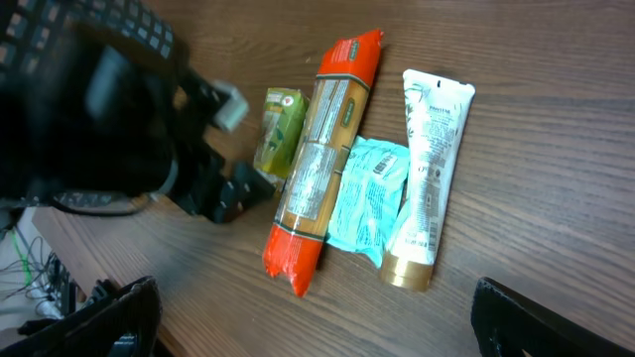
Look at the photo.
To center the gripper on the teal packet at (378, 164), go left or right? right
Ignoring left-right and up-down, how far ahead of the fingers along the gripper's pointing direction is the white tube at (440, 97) (mm)? Just the number. 254
I need to know whether the gold cap is less than 400 millimeters from the hand's fingertips. yes
Left or right of the claw is the white tube? right
How far ahead of your fingertips is the teal packet, counting only the way the gripper faces (mm)? Just the number. 241
